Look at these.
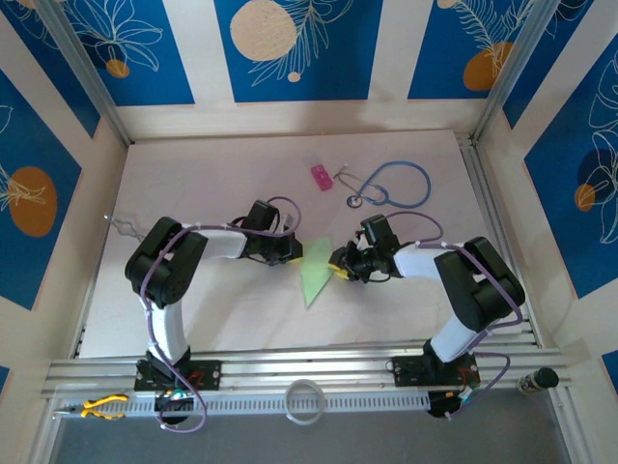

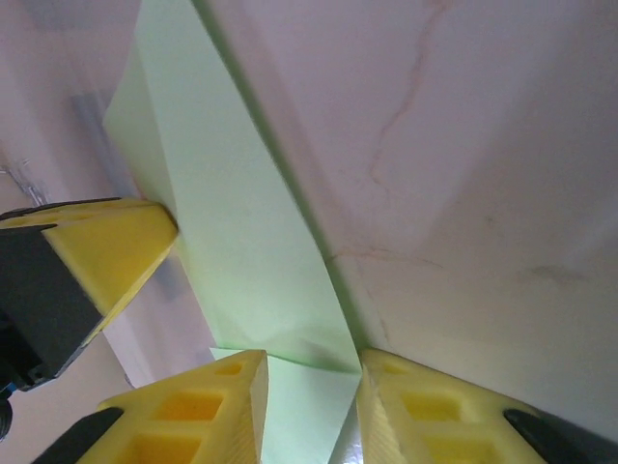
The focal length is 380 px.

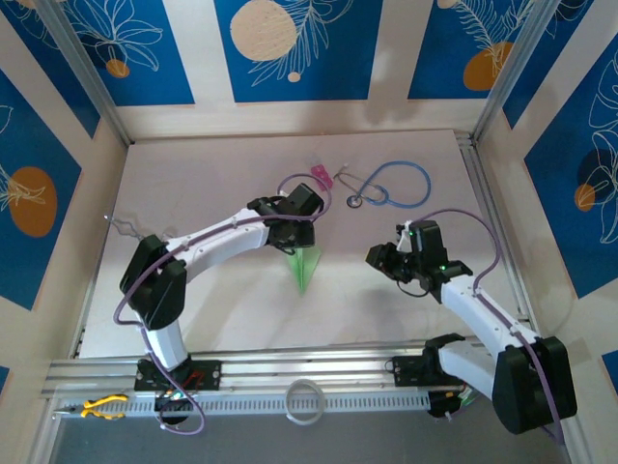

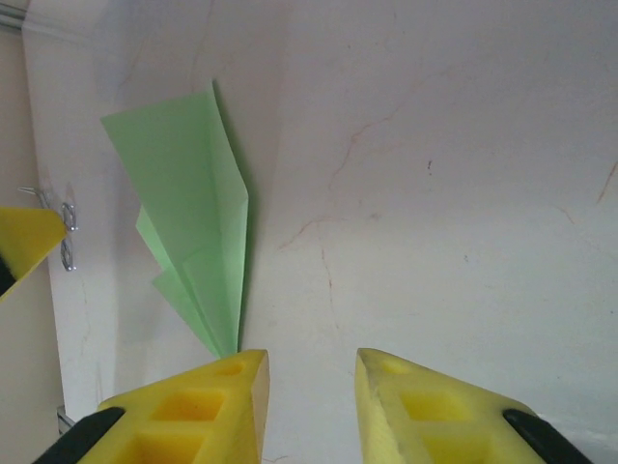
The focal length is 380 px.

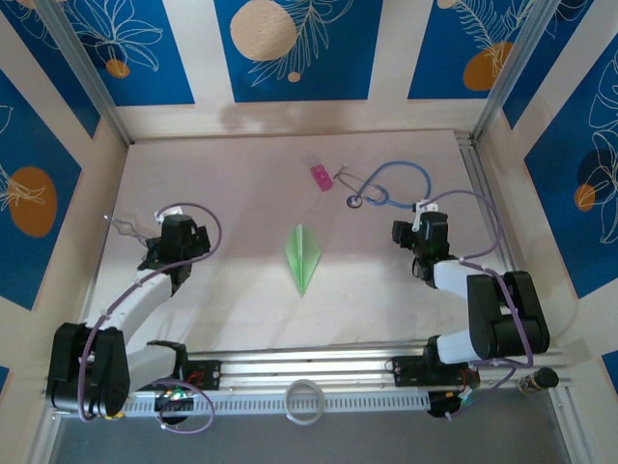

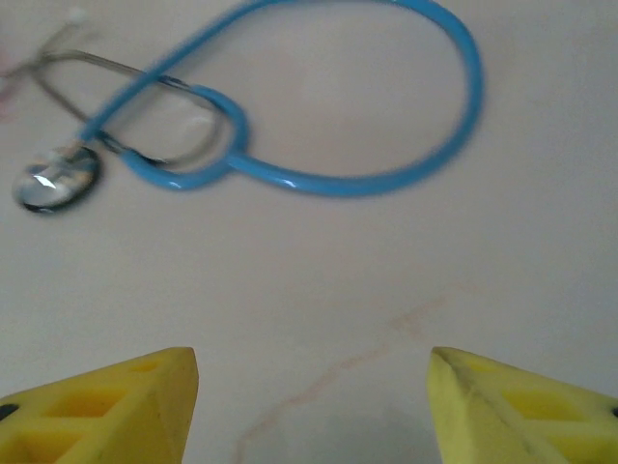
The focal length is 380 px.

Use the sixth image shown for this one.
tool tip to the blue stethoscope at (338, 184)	0.107 meters.
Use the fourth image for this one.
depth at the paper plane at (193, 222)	0.265 meters.
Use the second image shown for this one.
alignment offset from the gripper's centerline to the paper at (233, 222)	0.024 meters to the left; 0.024 meters up.
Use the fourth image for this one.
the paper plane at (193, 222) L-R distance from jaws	0.082 meters to the left.
